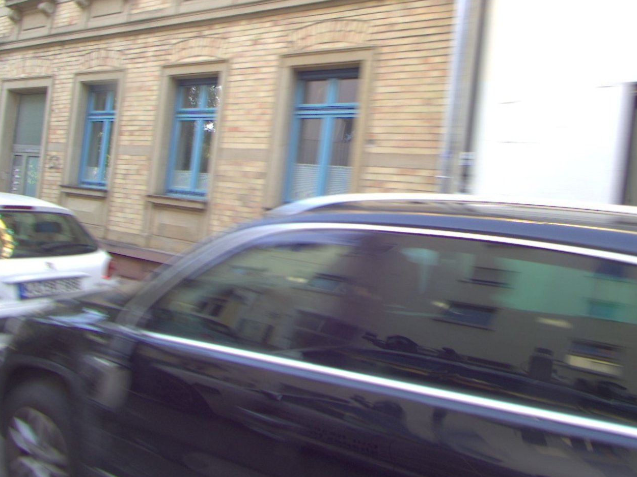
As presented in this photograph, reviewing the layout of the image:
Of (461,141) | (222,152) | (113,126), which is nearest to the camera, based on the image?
(461,141)

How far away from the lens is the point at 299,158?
22.8 feet

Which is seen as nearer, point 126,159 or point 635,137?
point 635,137

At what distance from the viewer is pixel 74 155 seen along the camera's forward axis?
9.16m

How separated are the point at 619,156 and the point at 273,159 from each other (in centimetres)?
397

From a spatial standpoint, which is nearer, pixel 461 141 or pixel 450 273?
pixel 450 273

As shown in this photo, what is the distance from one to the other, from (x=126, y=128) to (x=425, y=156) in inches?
208

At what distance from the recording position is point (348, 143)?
9.68 meters

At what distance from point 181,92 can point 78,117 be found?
241cm

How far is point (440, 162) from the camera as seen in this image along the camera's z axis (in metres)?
5.31

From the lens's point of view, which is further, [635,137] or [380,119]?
[380,119]

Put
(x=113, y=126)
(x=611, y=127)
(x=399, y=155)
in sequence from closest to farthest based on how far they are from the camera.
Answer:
(x=611, y=127)
(x=399, y=155)
(x=113, y=126)

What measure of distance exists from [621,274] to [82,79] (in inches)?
381

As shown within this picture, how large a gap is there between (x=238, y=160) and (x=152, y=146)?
5.97 feet

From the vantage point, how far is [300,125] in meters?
6.77

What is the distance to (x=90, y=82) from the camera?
896 centimetres

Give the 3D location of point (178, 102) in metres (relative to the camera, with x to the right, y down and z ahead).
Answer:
(-2.18, -2.06, 8.01)

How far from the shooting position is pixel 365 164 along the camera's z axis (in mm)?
5823

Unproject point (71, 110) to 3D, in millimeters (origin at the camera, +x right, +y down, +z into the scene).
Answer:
(-4386, -2198, 9157)

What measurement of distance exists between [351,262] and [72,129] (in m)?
8.98

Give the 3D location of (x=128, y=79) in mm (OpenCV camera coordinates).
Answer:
(-3097, -2518, 8371)

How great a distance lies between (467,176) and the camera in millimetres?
5114

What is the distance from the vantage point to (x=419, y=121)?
547cm
